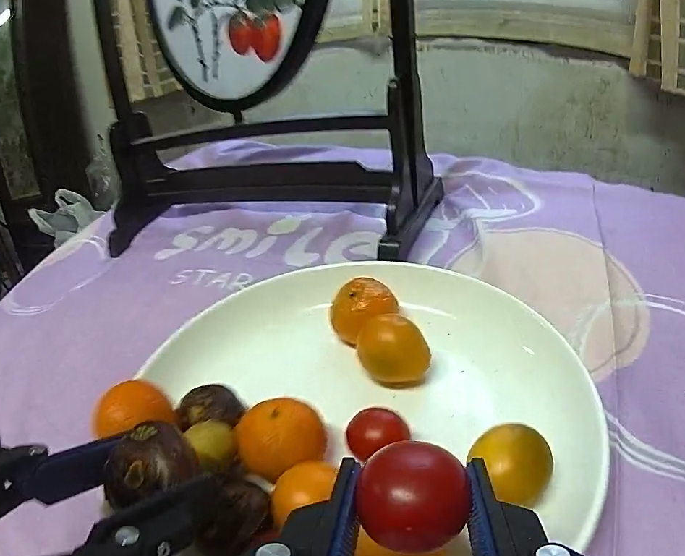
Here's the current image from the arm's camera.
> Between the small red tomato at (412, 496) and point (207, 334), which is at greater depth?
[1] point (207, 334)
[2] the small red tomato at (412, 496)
[1]
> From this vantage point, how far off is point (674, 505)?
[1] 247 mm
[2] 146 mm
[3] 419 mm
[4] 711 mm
[2]
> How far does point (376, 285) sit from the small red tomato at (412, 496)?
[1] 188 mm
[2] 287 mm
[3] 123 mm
[1]
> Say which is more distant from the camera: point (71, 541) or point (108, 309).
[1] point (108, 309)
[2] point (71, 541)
[1]
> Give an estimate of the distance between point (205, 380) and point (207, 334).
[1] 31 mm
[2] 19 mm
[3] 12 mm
[1]
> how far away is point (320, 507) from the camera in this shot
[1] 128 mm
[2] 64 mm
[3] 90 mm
[3]
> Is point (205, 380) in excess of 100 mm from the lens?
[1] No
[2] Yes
[2]
